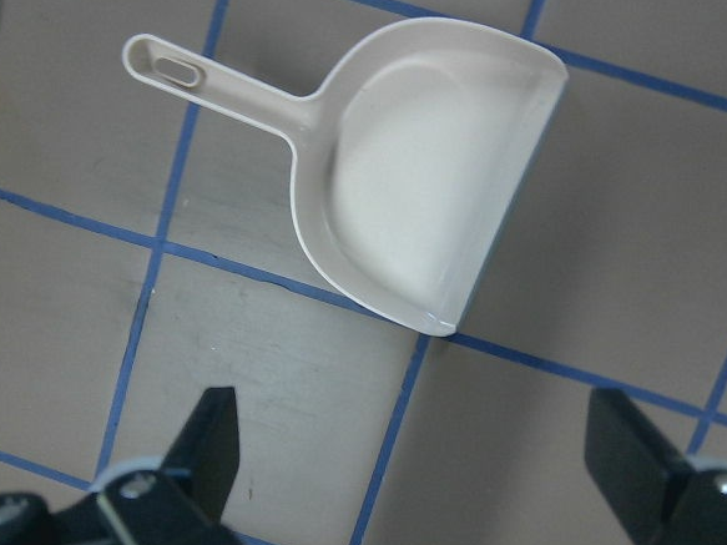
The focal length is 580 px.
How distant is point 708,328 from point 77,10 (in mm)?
586

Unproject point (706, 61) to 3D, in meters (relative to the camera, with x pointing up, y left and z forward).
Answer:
(0.167, -0.271, 0.452)

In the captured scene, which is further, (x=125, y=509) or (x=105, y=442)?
(x=105, y=442)

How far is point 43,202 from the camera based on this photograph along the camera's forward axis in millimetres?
497

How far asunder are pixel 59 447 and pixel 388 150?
0.39 metres

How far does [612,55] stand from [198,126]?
1.125 feet

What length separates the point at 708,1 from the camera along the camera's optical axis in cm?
45.0

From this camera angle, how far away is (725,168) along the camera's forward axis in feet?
1.49

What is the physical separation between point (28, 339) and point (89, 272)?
8.2cm

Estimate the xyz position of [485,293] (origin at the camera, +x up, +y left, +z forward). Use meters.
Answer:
(-0.017, -0.101, 0.475)

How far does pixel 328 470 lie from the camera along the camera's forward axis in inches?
19.39

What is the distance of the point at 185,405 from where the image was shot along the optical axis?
49.8 centimetres

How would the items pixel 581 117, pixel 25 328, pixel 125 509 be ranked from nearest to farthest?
pixel 125 509, pixel 581 117, pixel 25 328

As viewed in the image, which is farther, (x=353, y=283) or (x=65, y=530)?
(x=353, y=283)

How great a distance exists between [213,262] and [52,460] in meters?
0.23

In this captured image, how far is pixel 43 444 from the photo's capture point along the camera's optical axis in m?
0.51

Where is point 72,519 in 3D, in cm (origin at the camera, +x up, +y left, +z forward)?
(-4.3, 5.0, 10.0)

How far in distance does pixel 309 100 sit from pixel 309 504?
338mm

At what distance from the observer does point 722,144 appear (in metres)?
0.45

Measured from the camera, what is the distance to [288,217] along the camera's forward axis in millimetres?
483

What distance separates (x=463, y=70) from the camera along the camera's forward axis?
0.46 m

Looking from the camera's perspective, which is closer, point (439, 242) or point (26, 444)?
point (439, 242)

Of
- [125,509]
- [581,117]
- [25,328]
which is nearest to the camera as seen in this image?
[125,509]
